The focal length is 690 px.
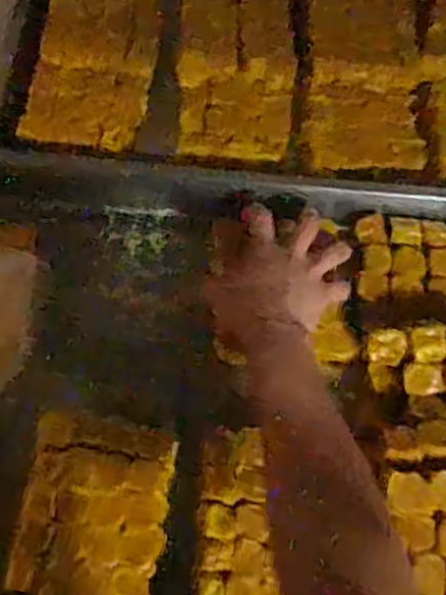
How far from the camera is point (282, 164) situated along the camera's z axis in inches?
26.64

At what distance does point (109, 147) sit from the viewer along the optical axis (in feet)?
2.230

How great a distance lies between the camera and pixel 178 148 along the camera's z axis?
2.239 feet

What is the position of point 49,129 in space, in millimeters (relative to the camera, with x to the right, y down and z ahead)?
(-176, -170, 672)

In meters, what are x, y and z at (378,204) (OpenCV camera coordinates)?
(0.147, -0.090, 0.654)

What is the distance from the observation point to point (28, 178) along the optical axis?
2.155 ft

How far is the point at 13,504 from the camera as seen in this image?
56.0 centimetres

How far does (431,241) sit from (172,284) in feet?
0.791

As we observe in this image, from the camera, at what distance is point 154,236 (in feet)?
2.172

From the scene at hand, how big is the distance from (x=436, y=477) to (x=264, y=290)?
0.191m

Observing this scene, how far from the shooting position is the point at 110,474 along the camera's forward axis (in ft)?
1.799

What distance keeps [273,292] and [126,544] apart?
0.729 ft

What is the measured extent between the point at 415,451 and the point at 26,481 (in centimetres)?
30.4

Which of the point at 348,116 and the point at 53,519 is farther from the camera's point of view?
the point at 348,116

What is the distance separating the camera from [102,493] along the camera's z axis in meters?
0.542

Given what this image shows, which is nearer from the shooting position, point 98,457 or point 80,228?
point 98,457

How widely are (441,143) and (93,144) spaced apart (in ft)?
1.151

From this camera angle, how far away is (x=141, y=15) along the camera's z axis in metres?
0.709

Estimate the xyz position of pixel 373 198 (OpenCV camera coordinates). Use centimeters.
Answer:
(14.3, -9.6, 65.6)

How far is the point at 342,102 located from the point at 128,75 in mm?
223
